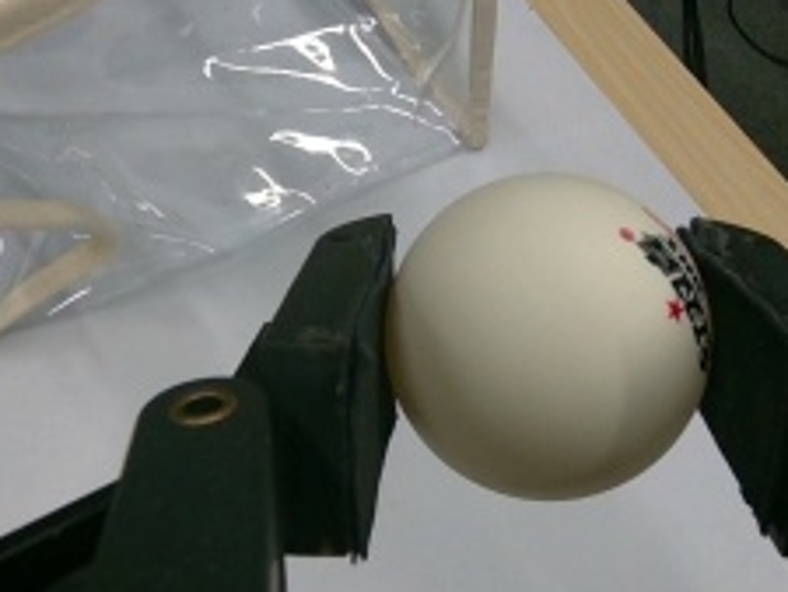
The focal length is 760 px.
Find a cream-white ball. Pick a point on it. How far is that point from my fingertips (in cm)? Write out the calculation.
Where the fingertips would meet: at (538, 278), depth ≈ 11.2 cm
Cream-white ball: at (544, 338), depth ≈ 7.7 cm
Forward = object depth - fingertip depth = 7.7 - 11.2 = -3.5 cm
Right of the fingertips ≈ -0.2 cm
Down from the fingertips ≈ 0.4 cm
Distance = √(forward² + right² + down²) = √((-3.5)² + (-0.2)² + 0.4²) = 3.5 cm
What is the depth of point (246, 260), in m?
0.333
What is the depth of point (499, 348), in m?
0.078
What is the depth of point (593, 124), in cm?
43.6
